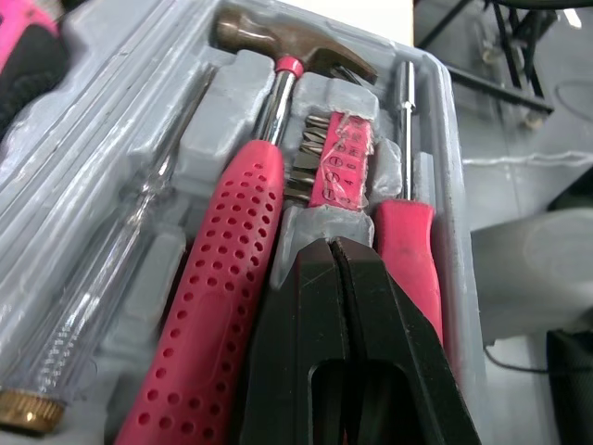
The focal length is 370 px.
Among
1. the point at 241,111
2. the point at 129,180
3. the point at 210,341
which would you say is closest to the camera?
the point at 210,341

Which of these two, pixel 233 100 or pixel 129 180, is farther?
pixel 233 100

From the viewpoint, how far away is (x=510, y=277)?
0.915 feet

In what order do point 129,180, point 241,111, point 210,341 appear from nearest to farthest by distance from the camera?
point 210,341
point 129,180
point 241,111

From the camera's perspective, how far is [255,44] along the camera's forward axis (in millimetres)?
161

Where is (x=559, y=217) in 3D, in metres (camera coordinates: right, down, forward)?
(0.209, -0.002, 0.291)

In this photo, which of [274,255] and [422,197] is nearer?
[274,255]

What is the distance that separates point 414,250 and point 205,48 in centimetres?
11.3

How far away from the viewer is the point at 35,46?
0.359 ft

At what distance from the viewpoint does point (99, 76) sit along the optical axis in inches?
4.68

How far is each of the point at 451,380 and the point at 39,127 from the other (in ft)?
0.394

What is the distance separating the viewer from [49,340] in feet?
0.271

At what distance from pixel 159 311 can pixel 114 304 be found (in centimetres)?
1.2

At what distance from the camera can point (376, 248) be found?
0.384ft

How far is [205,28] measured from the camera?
153 mm

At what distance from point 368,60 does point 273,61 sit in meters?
0.045

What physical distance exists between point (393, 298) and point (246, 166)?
0.224 ft

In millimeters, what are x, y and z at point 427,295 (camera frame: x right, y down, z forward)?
(37, 21, 105)

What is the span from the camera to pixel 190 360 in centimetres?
8.3

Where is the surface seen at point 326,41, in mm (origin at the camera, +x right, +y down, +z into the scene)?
(13, -82, 168)

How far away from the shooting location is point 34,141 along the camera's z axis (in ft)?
0.332

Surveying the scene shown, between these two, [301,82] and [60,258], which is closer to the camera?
[60,258]

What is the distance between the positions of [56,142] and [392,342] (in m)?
0.104
